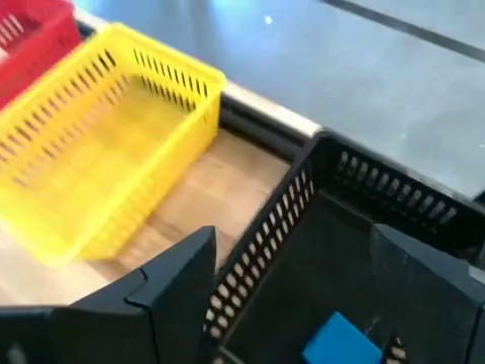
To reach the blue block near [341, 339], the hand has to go right.
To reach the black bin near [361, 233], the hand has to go right.
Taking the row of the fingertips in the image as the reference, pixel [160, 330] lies below it.
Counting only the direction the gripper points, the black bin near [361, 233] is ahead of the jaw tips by 10.1 cm.
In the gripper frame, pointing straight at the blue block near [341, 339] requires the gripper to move down.
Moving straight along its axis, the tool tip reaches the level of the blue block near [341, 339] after 3.4 cm.
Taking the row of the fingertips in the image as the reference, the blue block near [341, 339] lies below it.
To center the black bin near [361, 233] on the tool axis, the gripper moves 5.5 cm right and 5.4 cm down.
